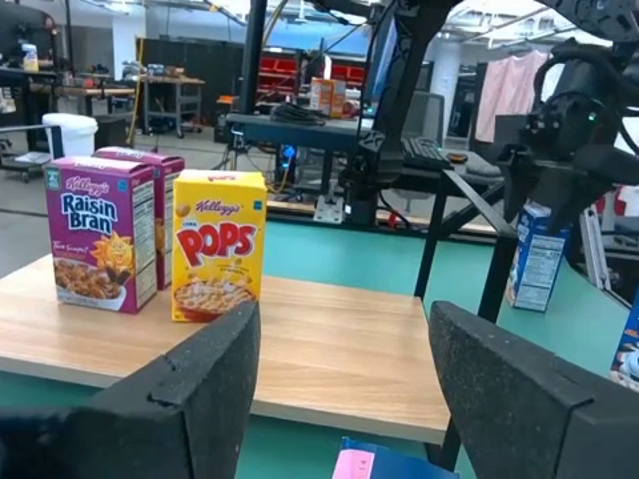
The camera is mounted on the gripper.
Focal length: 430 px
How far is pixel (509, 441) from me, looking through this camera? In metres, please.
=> Its depth is about 0.07 m.
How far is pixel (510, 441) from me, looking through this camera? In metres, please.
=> Its depth is about 0.07 m.
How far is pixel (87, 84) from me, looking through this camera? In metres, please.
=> Its depth is about 3.22 m.
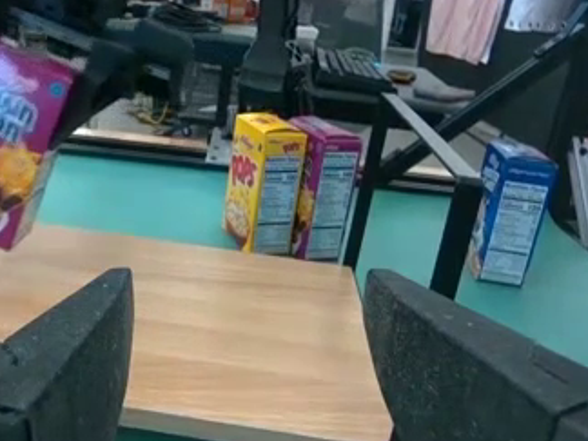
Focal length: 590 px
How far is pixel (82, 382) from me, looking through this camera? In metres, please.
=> Its depth is about 0.07 m.
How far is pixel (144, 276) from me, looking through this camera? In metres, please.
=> Its depth is about 0.39 m.
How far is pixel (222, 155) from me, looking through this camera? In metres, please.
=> Its depth is about 0.77 m.
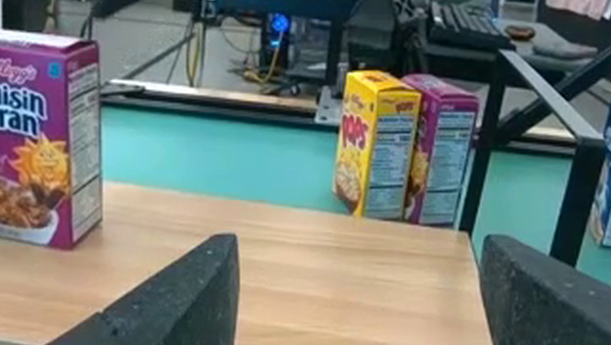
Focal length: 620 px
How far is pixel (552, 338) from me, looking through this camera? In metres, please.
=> Its depth is about 0.08 m.
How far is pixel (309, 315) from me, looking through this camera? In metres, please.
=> Its depth is about 0.33 m.
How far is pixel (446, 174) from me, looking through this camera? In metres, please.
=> Its depth is about 0.51 m.
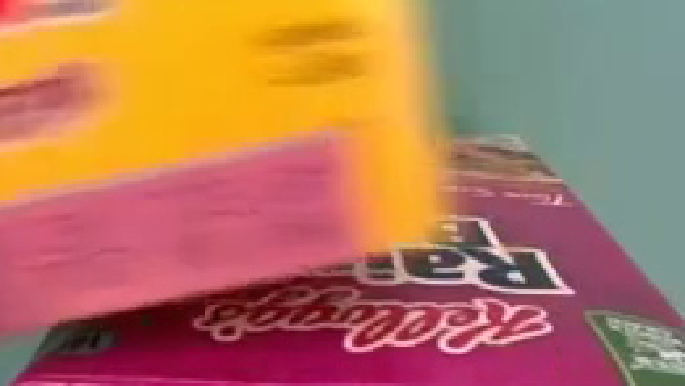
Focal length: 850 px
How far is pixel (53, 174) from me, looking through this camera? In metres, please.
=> Its depth is about 0.06 m.
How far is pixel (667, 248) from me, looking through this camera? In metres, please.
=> Its depth is about 0.20 m.
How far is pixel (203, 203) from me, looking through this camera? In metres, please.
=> Its depth is about 0.06 m.
